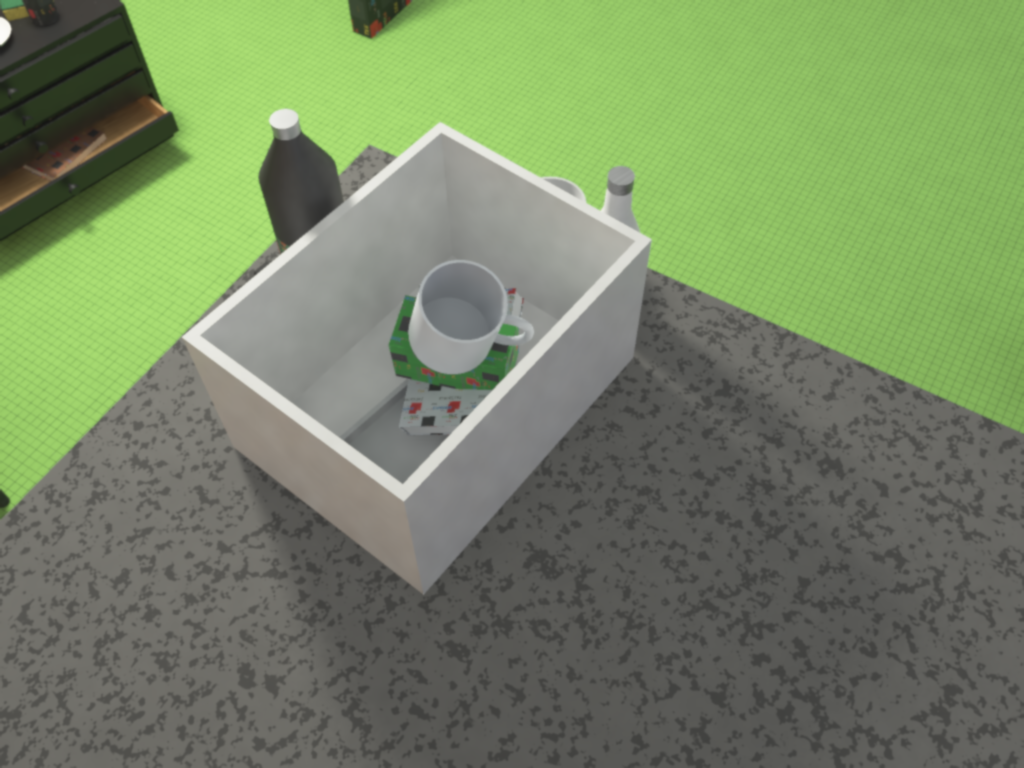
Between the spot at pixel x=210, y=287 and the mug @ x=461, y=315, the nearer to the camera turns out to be the mug @ x=461, y=315.
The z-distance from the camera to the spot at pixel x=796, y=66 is 115.4 inches.
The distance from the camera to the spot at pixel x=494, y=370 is 43.4 inches.
